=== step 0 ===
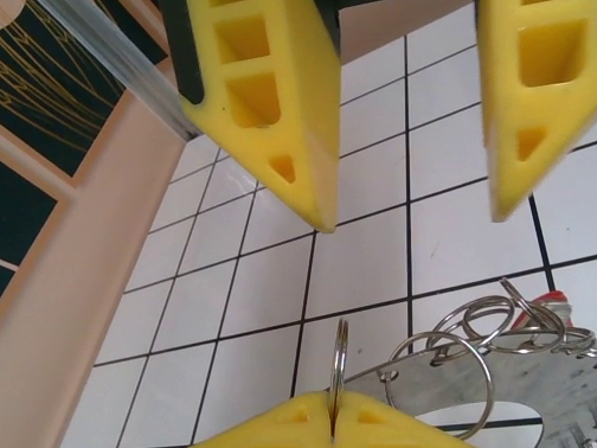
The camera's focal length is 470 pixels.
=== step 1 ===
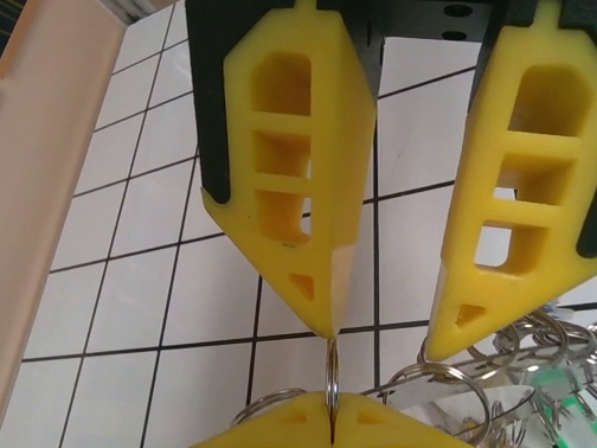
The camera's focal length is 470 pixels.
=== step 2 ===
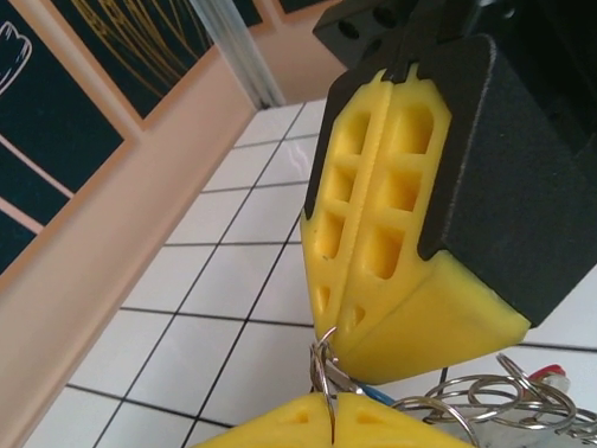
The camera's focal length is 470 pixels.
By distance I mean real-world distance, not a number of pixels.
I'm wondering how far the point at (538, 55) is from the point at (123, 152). Approximately 611 mm
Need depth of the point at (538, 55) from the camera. Approximately 95 mm
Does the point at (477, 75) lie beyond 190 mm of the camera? No
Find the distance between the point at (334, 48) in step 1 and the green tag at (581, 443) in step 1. Approximately 241 mm
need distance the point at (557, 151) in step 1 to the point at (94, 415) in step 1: Approximately 442 mm
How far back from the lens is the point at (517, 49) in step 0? Approximately 80 mm
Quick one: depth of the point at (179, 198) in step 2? Approximately 703 mm
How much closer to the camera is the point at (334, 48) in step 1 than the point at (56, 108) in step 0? 596 mm
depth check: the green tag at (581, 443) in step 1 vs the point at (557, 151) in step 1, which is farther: The green tag at (581, 443) in step 1
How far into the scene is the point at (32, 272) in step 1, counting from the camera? Approximately 562 mm
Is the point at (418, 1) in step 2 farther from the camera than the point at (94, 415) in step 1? No
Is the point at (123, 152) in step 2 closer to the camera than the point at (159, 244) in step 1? No
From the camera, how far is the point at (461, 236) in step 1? Approximately 79 mm
